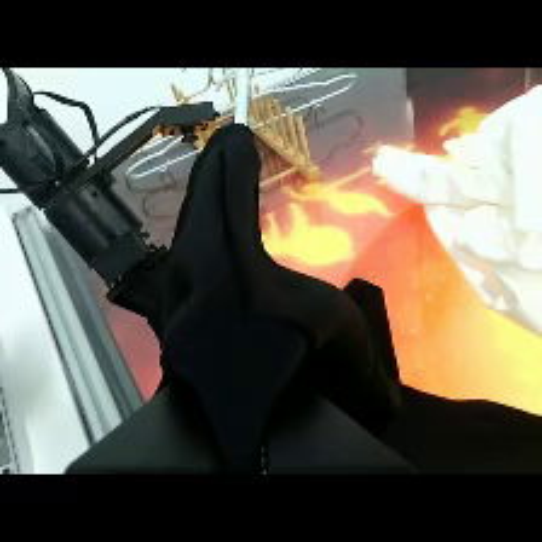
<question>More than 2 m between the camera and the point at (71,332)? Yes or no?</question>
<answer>no</answer>
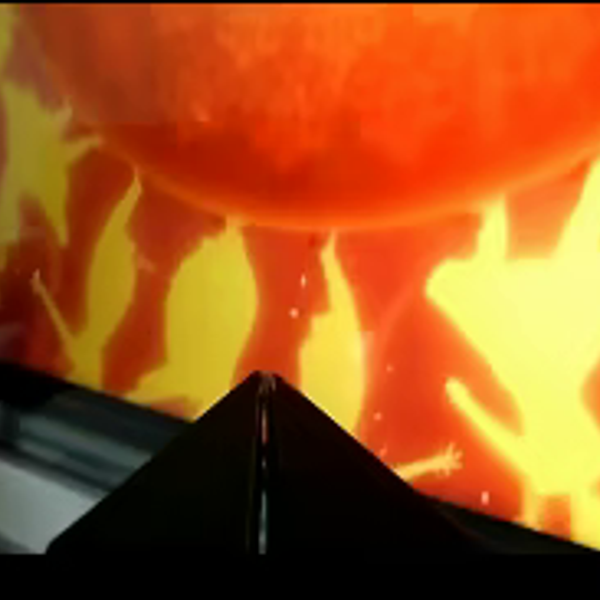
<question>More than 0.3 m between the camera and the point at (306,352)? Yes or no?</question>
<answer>yes</answer>
